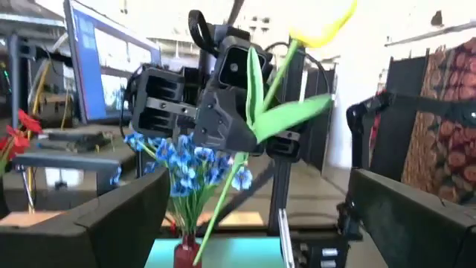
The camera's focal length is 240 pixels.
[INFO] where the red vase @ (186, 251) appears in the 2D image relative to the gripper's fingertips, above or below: Below.
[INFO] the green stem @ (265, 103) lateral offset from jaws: 0.5 in right.
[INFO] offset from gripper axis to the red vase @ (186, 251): 4.6 in left, 12.6 in down.
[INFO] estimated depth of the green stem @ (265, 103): 9.0 in.
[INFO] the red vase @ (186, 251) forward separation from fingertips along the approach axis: 10.7 in.
